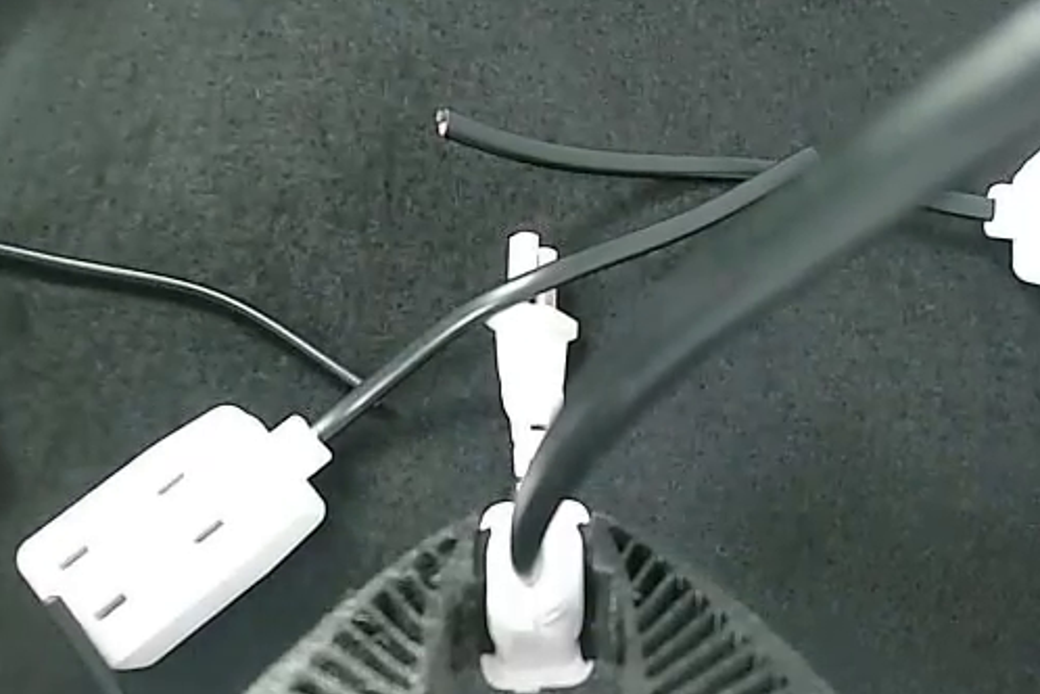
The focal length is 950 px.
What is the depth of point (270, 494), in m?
0.18
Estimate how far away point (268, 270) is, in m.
0.21
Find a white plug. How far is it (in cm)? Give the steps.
Location: (205, 513)
Opposite edges: (134, 461), (239, 593)
Size in pixels = sqrt((239 - 134)^2 + (593 - 461)^2) = 169 px
True size: about 3.2 cm
Depth = focal length * true size / size in pixels = 950 * 3.2 / 169 = 18.0 cm
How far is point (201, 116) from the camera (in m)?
0.22
